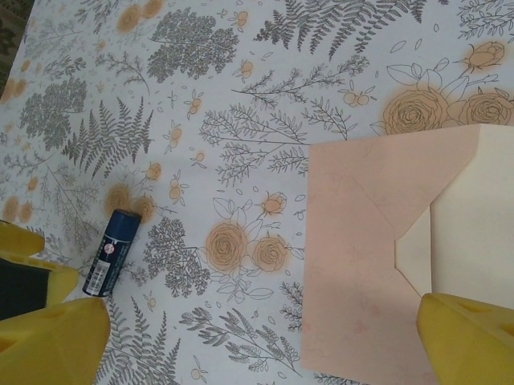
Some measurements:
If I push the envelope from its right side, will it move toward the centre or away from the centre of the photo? Toward the centre.
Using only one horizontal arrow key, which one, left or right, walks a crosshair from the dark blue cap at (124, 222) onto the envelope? Right.
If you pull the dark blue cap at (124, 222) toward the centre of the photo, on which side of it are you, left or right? Right.
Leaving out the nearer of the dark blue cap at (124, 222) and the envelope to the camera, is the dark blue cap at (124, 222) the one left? Yes.
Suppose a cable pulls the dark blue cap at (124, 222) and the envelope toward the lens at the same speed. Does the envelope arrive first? Yes.
